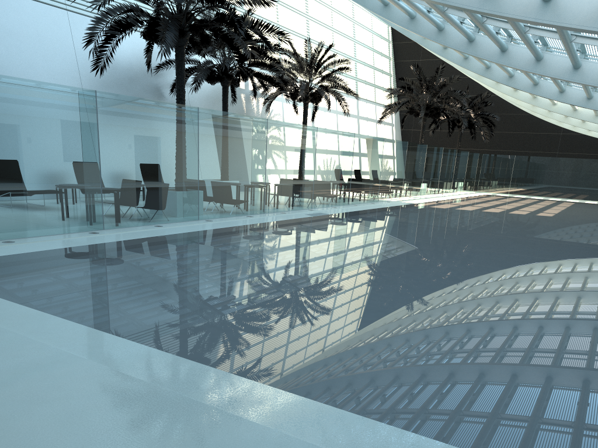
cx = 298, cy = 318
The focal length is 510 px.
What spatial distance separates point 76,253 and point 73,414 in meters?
5.73

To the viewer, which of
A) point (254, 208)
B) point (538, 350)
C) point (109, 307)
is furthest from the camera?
point (254, 208)

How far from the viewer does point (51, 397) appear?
3.46m

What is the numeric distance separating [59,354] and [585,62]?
14.3 meters

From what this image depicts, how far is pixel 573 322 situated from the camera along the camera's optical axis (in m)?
6.08

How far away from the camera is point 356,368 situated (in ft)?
14.3

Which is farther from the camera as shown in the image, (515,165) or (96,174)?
(515,165)

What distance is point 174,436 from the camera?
3.07 metres

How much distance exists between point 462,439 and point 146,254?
6.66 meters

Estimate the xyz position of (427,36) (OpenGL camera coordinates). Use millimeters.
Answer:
(3689, 8129, -14651)

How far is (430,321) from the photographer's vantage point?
5789 mm

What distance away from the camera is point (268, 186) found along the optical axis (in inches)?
591

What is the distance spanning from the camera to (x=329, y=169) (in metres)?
17.9

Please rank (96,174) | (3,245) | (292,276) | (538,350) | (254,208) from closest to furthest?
(538,350) → (292,276) → (3,245) → (96,174) → (254,208)

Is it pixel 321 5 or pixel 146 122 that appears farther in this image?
pixel 321 5

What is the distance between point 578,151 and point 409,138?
11991 millimetres

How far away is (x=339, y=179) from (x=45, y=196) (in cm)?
1162

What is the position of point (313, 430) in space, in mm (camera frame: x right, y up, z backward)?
(96, -723, -3281)

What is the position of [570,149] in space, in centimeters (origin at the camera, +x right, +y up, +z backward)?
(1842, 1153, -3458)

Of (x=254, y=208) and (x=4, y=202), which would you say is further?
(x=254, y=208)

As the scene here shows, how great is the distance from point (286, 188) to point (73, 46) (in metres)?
8.30

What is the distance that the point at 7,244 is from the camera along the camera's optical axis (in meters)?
8.45

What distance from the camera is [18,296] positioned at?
19.1 ft
